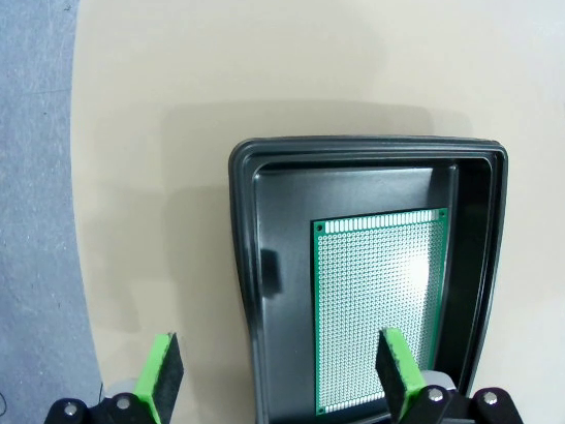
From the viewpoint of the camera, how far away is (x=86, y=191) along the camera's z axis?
0.15 m

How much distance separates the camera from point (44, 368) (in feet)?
3.10

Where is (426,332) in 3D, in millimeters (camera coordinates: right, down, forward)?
(89, 74, 212)

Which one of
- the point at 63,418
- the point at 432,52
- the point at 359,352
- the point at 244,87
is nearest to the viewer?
the point at 63,418

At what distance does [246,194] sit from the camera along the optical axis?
137 millimetres

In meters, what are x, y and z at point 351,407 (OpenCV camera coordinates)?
(0.043, 0.121, 0.208)

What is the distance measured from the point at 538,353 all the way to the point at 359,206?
250mm

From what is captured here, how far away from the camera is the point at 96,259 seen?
0.505 ft

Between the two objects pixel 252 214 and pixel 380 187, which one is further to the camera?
pixel 380 187

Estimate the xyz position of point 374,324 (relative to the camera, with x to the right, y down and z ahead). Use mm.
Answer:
(52, 63, 199)

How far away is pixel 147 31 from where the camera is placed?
14.1 cm

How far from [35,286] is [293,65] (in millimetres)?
1064

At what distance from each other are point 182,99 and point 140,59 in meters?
0.03

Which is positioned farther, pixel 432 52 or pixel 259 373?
pixel 432 52

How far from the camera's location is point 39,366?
0.94 metres

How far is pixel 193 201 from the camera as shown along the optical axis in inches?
6.33

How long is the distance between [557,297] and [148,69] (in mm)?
344

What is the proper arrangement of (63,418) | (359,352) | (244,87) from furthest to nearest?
(359,352) > (244,87) > (63,418)

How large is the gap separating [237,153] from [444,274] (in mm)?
146

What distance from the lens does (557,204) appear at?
23.4 centimetres

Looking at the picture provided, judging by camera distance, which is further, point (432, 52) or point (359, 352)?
point (359, 352)

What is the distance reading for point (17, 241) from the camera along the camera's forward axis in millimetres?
859

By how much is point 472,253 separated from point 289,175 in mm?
110
